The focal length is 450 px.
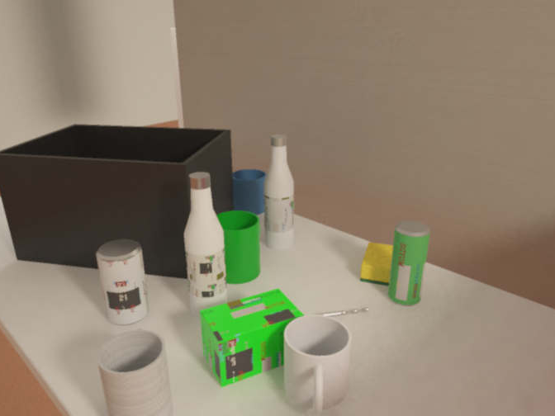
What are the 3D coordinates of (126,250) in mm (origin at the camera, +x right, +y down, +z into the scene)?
(-227, 64, 673)

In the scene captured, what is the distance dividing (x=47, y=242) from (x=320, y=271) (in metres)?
0.527

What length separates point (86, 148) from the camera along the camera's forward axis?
3.450 ft

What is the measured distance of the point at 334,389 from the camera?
54.6cm

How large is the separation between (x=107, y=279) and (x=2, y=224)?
55.5 cm

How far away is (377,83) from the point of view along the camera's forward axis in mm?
1032

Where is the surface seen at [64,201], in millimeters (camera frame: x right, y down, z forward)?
(-391, -12, 816)

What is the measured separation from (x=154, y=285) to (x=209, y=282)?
16.6 centimetres

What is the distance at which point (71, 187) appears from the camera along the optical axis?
2.629 ft

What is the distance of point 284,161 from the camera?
0.878 m

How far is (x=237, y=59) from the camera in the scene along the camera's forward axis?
1324 millimetres

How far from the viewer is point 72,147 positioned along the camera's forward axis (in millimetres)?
1026

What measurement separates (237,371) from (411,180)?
641 millimetres

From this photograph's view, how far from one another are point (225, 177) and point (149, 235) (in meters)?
0.224

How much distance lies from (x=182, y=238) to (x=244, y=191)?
303mm

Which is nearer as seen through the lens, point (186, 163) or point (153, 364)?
point (153, 364)

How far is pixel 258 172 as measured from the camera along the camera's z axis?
1131 millimetres

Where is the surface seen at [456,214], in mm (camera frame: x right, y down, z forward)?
(386, 13, 991)

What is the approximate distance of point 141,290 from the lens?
697 mm
